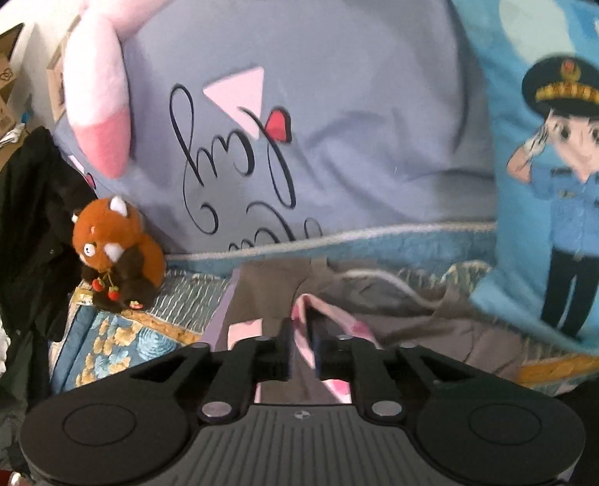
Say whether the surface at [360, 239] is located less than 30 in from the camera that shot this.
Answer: yes
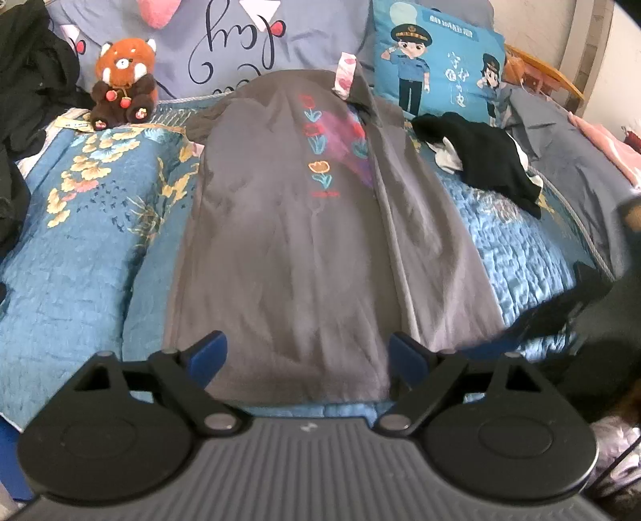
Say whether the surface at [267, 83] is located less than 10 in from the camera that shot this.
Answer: no
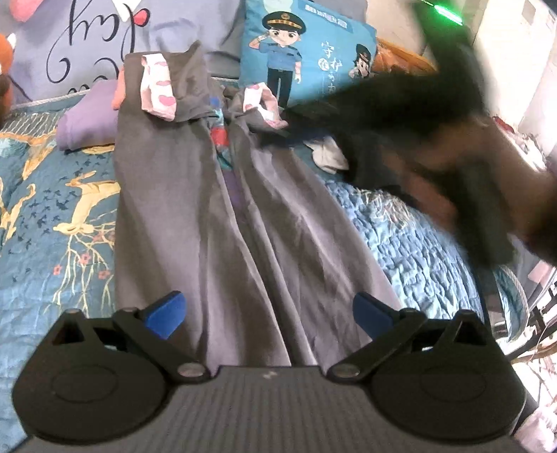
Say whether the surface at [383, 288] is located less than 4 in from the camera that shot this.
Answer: no
